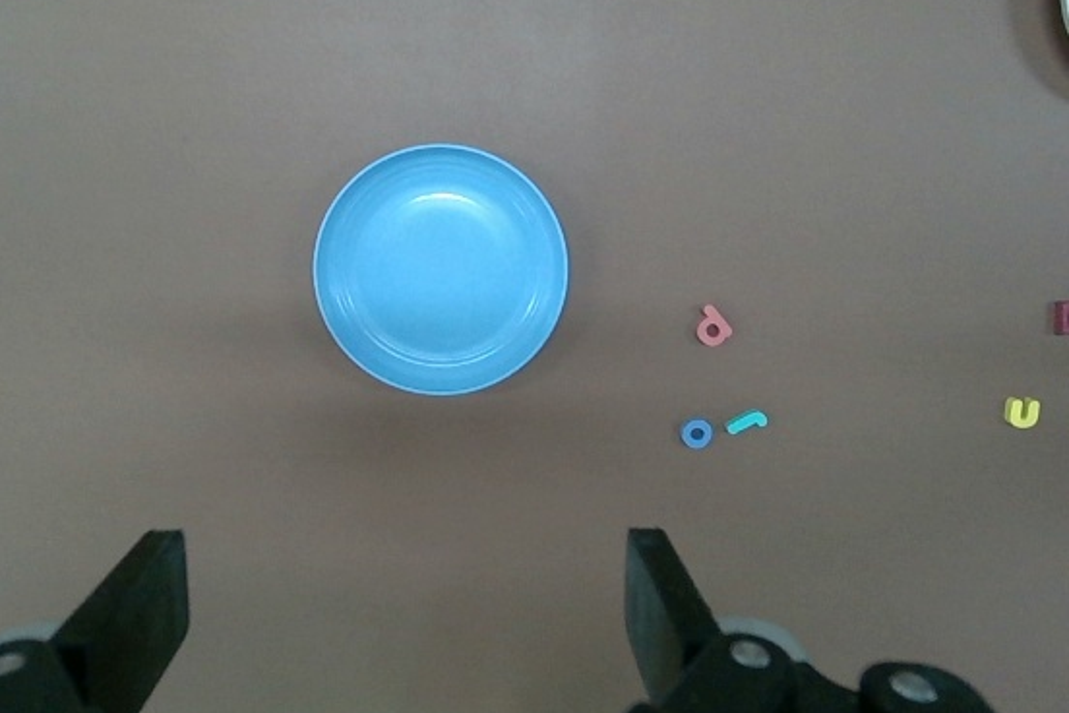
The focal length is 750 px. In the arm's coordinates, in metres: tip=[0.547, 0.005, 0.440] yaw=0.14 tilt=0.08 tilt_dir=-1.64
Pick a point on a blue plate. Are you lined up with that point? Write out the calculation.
Blue plate: at (442, 262)
Spot straight below the gripper: (452, 246)
Offset right in the image: about -0.008 m
Offset up in the image: about -0.013 m
Image right, in the arm's axes = (cos(yaw), sin(yaw)) = (cos(0.14), sin(0.14)) = (0.990, 0.140)
Image up, in the arm's axes = (-sin(yaw), cos(yaw)) = (-0.140, 0.990)
Move = offset right * image right + offset up * image up = -0.008 * (0.990, 0.140) + (-0.013) * (-0.140, 0.990) = (-0.006, -0.014) m
Target = tip + move = (0.547, 0.005) + (-0.006, -0.014) = (0.541, -0.009) m
Distance to move = sqrt((-0.006)^2 + (-0.014)^2) = 0.015 m
Lined up (within 0.02 m)? 0.015 < 0.02, so yes
